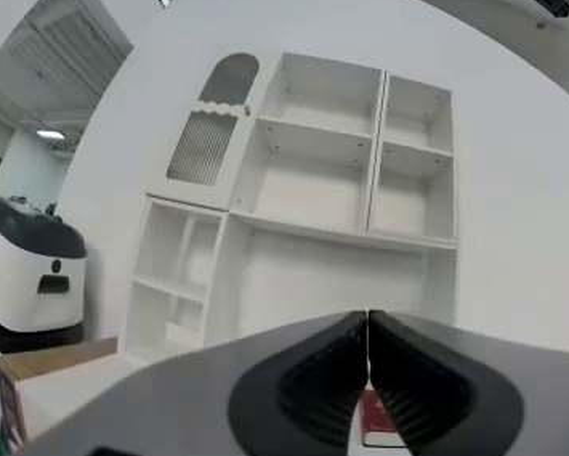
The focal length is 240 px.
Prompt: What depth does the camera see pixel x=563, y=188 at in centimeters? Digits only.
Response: 70.4

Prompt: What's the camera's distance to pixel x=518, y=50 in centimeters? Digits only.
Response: 242.5

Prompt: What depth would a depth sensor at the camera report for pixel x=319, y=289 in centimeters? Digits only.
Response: 92.2

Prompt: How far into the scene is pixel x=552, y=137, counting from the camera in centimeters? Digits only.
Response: 75.1

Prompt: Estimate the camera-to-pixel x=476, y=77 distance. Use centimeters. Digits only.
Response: 91.1

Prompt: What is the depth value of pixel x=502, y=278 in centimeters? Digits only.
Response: 74.5

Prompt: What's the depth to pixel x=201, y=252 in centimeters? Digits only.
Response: 102.7

